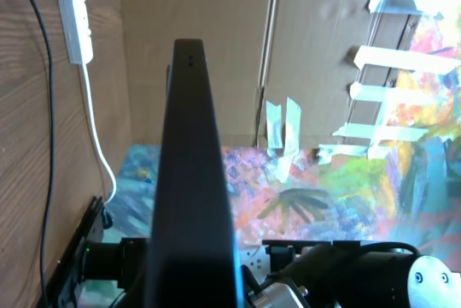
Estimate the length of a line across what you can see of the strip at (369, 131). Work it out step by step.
True size ~ 31.2 cm
Edges: (339, 129), (422, 135)
Size in pixels = sqrt((422 - 339)**2 + (135 - 129)**2) = 83 px
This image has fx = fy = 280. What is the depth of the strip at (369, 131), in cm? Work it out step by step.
Depth = focal length * true size / size in pixels = 280 * 31.2 / 83 = 105.3 cm
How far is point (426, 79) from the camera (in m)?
0.903
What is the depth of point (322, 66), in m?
0.880
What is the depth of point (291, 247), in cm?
49.0
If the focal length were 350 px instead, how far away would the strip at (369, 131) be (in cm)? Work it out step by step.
Depth = focal length * true size / size in pixels = 350 * 31.2 / 83 = 131.6 cm
